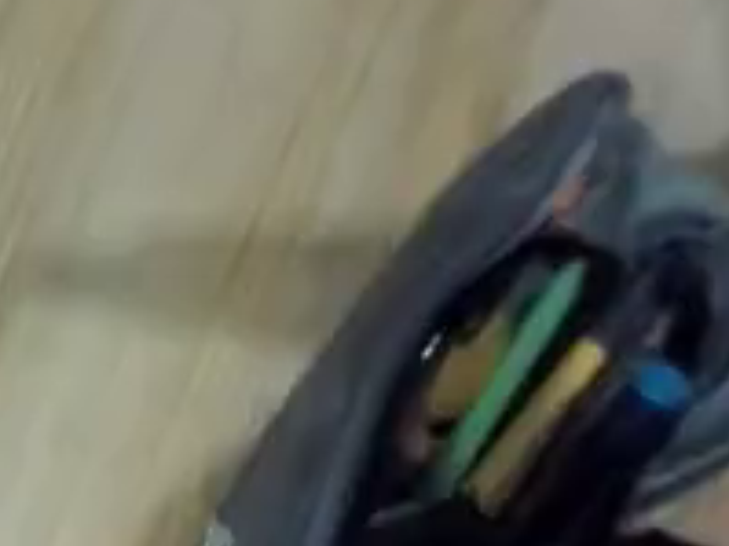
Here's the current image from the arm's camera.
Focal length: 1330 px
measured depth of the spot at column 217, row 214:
44 centimeters.
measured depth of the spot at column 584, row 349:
40 centimeters.
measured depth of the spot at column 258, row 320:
43 centimeters.
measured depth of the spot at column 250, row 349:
43 centimeters.
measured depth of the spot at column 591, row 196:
42 centimeters.
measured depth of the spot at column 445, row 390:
40 centimeters.
